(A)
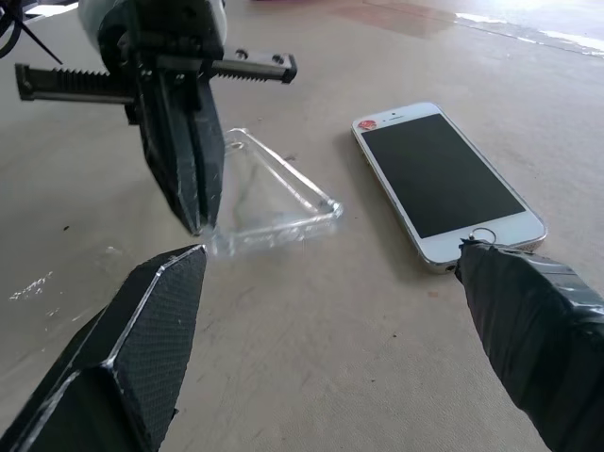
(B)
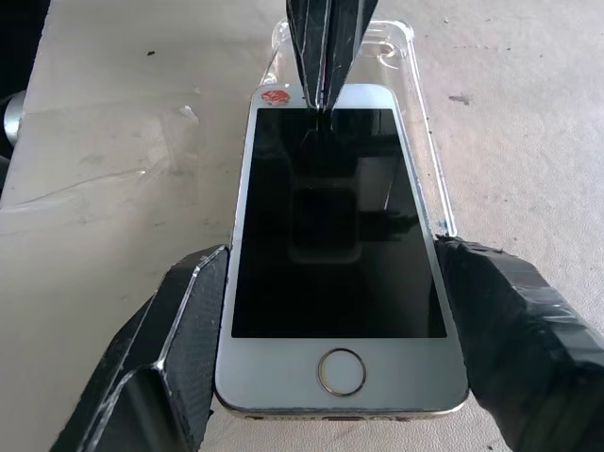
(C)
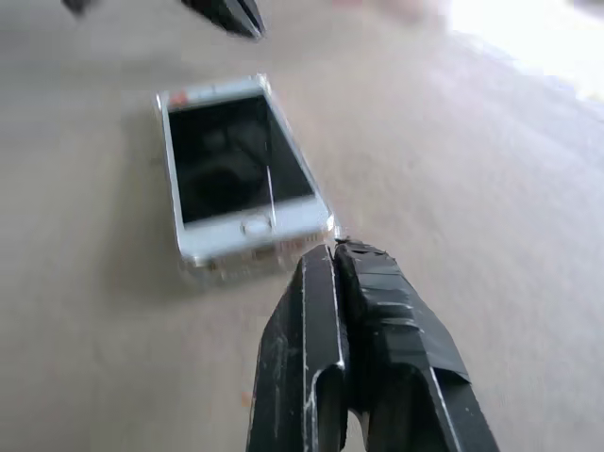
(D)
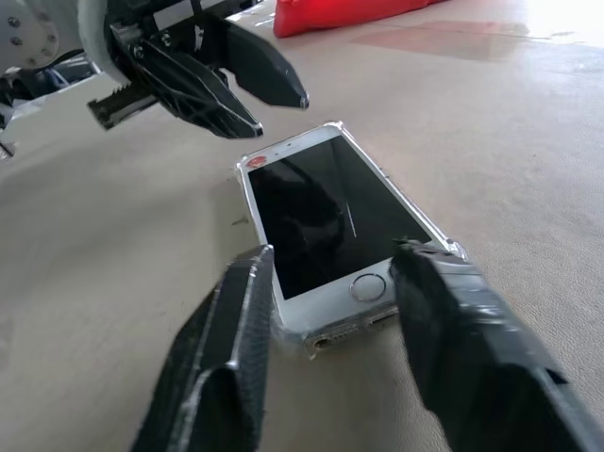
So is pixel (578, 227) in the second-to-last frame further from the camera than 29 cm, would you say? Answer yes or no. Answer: no
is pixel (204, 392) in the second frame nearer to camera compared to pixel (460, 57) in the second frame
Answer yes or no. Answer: yes
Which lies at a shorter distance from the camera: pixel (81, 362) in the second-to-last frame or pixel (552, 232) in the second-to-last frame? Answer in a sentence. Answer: Pixel (81, 362) in the second-to-last frame is nearer.
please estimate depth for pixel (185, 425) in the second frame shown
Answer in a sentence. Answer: I'd estimate 7 cm.
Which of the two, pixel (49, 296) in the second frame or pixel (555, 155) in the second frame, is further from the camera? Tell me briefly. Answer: Pixel (555, 155) in the second frame, I'd say.
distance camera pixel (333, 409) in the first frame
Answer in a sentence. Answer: I'd say 13 cm.
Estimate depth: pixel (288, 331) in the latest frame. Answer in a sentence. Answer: Its depth is about 10 cm.
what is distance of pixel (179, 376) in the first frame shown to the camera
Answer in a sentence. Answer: Pixel (179, 376) in the first frame shown sits about 8 cm away.
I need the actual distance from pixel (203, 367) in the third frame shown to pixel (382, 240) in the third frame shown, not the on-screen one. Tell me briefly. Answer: 8 cm
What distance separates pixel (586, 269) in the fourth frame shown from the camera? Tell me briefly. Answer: Depth: 10 cm.
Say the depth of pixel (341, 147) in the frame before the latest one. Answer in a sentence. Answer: Its depth is about 18 cm.
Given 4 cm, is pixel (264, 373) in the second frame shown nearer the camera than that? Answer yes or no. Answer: no
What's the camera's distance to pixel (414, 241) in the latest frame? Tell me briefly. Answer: Close to 10 cm.
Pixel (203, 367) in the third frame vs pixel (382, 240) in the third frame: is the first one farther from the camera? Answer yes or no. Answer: no
